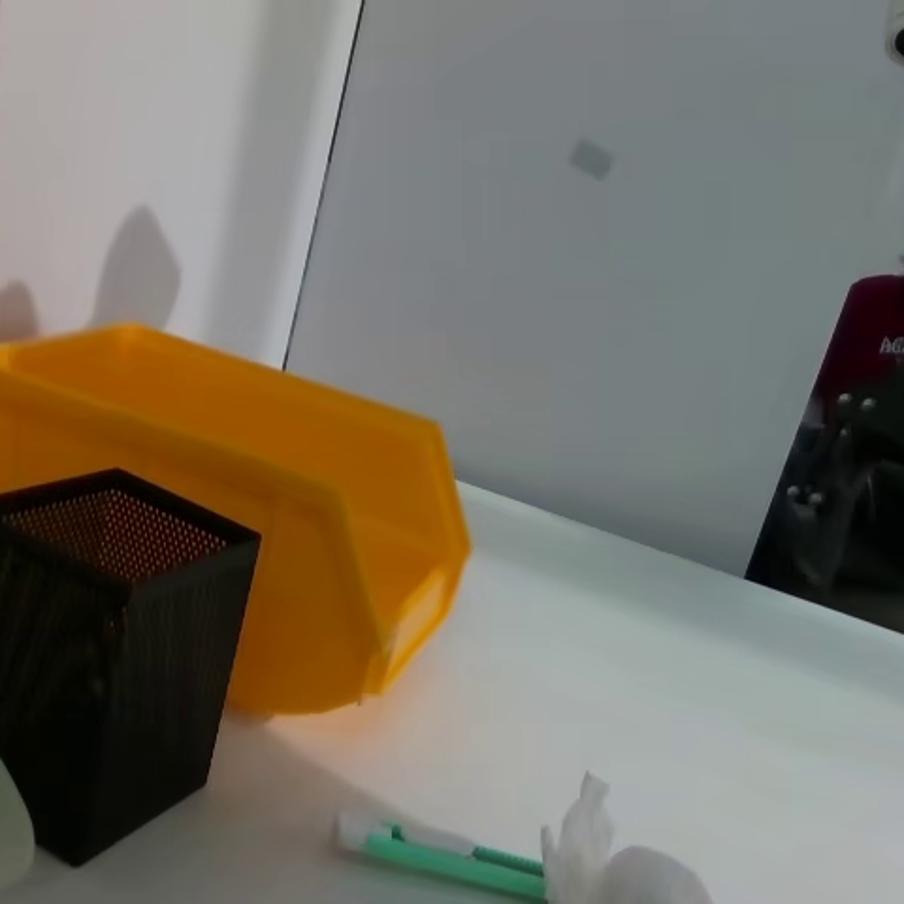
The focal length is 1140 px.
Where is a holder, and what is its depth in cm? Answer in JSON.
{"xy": [96, 652], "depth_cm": 36.7}
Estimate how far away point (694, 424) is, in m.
0.877
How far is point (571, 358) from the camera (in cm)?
88.7
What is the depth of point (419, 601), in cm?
52.5
